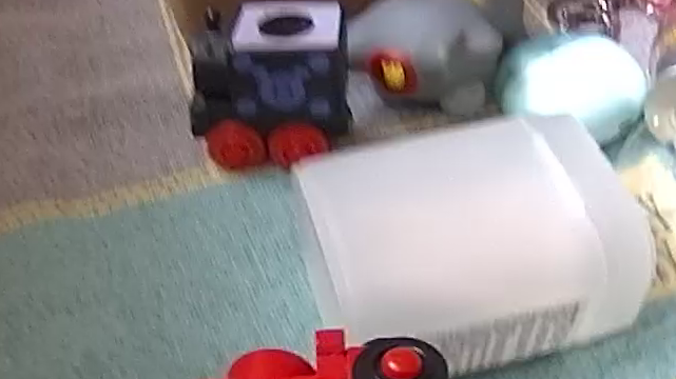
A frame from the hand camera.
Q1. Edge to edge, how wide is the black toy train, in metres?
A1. 0.049 m

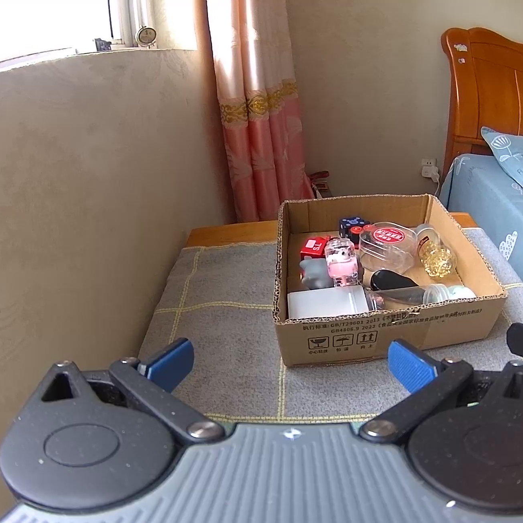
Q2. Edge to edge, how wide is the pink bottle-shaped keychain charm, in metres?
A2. 0.034 m

